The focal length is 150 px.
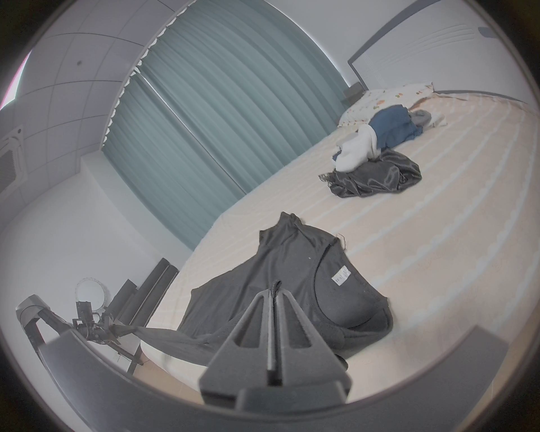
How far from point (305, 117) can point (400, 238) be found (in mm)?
1611

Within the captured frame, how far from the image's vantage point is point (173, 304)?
60.3cm

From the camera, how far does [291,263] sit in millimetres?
328

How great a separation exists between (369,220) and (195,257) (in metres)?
1.147

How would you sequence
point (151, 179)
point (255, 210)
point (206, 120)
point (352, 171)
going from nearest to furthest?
point (352, 171) < point (255, 210) < point (206, 120) < point (151, 179)

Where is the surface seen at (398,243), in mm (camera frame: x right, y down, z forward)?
(210, 45, 187)

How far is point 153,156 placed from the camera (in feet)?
5.414

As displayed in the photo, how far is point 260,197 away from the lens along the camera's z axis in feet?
3.521

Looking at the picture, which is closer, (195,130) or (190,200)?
(195,130)

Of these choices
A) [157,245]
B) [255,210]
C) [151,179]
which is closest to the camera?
[255,210]

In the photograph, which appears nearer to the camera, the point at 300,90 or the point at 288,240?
the point at 288,240

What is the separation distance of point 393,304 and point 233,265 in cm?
49.4

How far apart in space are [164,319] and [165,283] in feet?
5.846

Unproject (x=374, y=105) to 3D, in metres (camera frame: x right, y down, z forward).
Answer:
(0.559, -0.592, 0.555)

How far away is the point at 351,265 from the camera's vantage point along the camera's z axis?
0.225 m

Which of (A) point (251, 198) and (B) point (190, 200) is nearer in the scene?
(A) point (251, 198)

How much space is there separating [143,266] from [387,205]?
275.6 centimetres

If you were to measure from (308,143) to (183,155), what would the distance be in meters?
1.567

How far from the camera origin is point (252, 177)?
68.99 inches

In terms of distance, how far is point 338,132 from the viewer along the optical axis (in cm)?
97.6

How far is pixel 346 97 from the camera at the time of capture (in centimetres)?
117.6

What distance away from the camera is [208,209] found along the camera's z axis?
2035mm

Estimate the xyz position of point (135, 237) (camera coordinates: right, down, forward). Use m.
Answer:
(-2.122, 0.338, 1.791)
